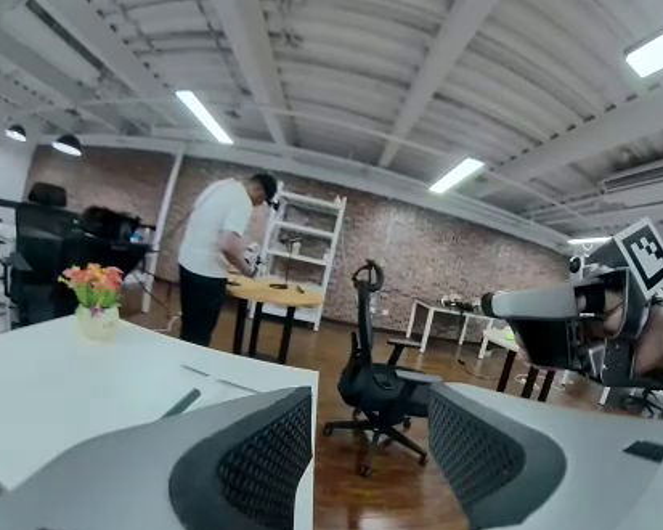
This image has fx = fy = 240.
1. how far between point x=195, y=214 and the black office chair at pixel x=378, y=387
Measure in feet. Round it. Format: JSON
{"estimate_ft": 5}
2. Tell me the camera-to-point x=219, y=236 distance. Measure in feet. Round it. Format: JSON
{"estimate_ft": 5}
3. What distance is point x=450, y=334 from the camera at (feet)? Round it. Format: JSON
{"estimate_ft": 14}
